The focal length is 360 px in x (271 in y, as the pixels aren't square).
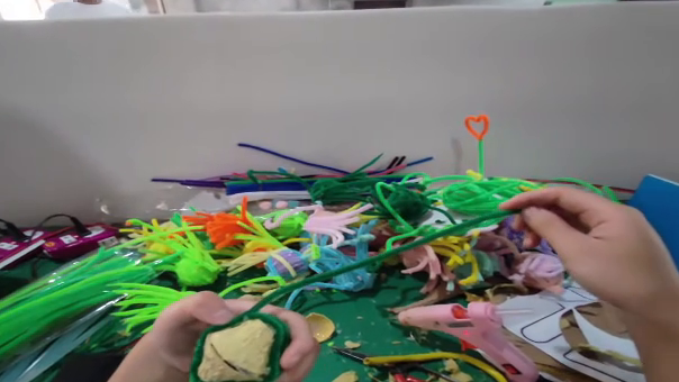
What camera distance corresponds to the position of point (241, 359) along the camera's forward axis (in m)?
0.152

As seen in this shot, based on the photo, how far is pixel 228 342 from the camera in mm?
158

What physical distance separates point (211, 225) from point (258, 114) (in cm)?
59.2

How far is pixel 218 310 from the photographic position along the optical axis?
0.580 ft

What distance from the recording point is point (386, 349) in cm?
35.3

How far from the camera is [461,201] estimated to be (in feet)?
1.448

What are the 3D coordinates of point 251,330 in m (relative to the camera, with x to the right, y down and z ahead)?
(-0.045, 0.093, 0.165)

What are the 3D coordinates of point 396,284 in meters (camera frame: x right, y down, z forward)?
(0.075, 0.166, 0.466)

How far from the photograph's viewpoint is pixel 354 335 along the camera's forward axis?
37.0 cm

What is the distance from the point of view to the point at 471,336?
0.316 m

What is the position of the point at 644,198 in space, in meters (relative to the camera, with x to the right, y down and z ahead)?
(0.413, 0.019, 0.522)

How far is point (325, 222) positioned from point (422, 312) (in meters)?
0.188

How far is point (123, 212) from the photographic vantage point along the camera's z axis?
592 mm

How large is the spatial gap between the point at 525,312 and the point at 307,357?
1.073 ft

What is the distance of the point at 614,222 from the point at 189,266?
0.421 m

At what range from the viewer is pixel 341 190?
20.70 inches
